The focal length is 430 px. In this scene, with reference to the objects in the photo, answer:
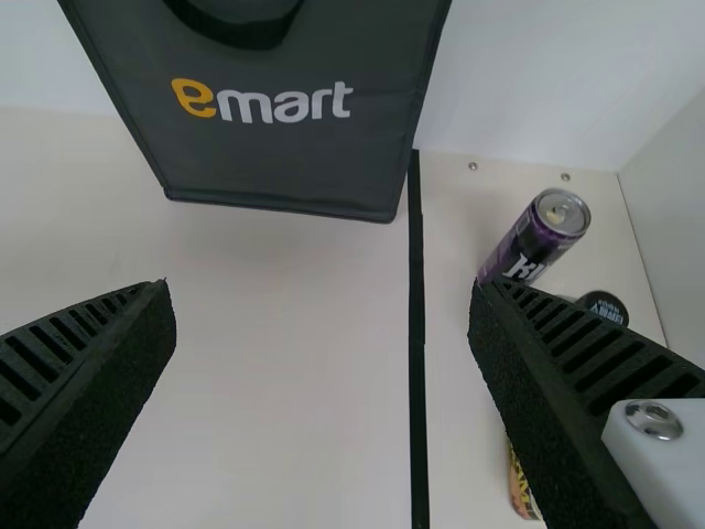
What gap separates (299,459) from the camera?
423mm

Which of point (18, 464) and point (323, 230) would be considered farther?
point (323, 230)

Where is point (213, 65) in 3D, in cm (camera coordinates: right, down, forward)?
(-10.7, -15.2, 32.9)

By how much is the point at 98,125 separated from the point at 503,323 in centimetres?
66.4

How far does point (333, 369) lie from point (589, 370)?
40.8 centimetres

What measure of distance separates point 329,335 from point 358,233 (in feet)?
0.463

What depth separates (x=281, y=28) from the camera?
29.9 cm

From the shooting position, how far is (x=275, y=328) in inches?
19.00

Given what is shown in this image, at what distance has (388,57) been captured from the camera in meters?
0.337

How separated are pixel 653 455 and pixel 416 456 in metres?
0.417

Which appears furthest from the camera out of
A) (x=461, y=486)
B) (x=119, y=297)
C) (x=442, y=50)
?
(x=442, y=50)

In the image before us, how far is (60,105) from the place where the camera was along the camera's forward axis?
1.940 feet

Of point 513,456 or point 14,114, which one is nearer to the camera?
point 513,456

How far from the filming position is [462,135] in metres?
0.606

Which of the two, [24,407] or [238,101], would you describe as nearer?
[24,407]

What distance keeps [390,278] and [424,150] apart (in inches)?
8.63

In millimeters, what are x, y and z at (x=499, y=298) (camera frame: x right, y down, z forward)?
(35, 8, 103)

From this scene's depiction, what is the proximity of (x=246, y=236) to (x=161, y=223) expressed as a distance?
10.6 centimetres

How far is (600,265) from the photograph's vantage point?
570 mm

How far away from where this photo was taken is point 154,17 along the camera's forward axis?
29.5cm

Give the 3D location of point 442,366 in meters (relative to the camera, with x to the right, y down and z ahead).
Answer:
(0.099, 0.114, 0.482)

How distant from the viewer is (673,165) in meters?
0.547

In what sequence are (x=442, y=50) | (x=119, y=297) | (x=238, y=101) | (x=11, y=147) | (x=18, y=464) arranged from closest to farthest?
(x=18, y=464) < (x=119, y=297) < (x=238, y=101) < (x=442, y=50) < (x=11, y=147)
